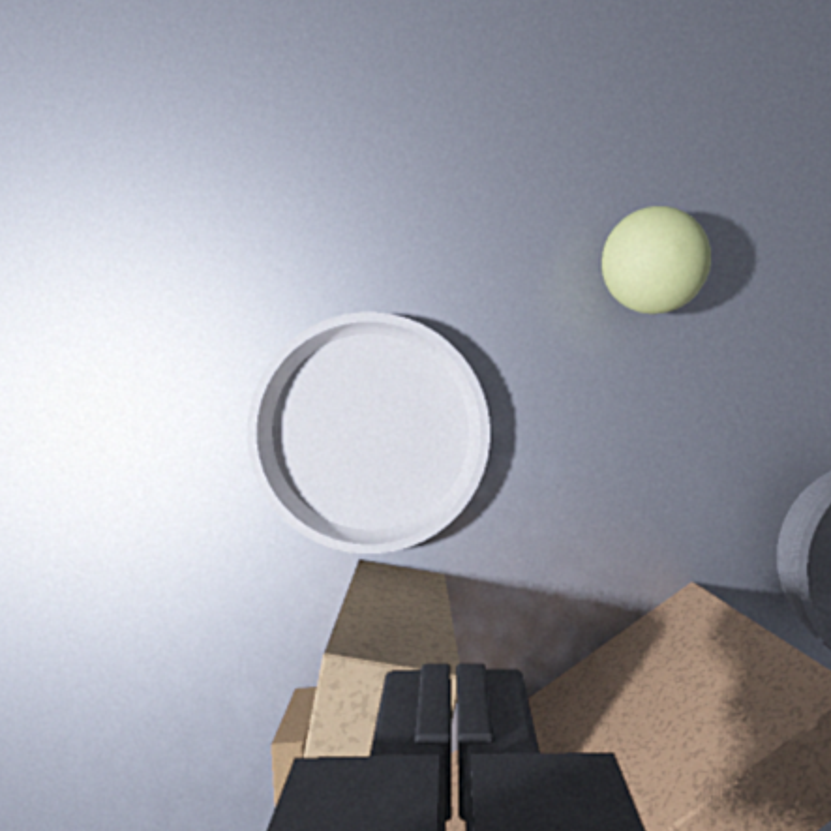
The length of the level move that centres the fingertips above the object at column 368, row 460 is 5.7 cm.
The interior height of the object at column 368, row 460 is 1.4 cm.
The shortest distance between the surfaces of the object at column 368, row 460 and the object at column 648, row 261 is 6.6 cm.
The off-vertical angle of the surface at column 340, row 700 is 90°.
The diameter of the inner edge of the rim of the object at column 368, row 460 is 9.1 cm.
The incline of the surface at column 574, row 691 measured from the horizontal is 90°.
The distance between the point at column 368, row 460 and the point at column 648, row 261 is 13.9 cm.
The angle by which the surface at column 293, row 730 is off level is 90°.
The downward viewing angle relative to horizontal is 89°.
